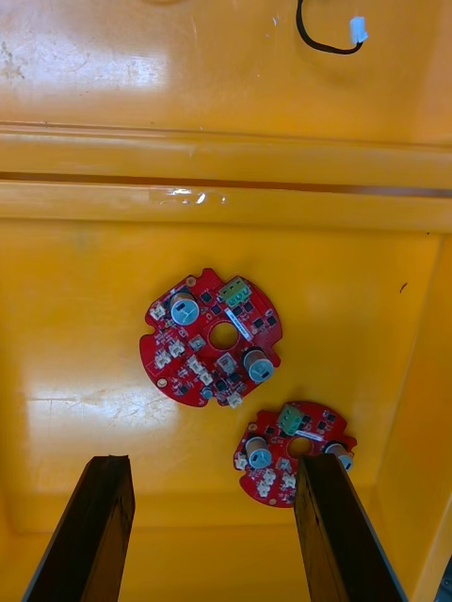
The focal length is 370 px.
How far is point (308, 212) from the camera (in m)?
0.156
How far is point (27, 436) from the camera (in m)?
0.267
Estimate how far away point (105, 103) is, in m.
0.194
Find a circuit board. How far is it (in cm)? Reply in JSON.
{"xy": [187, 364], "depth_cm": 23.6}
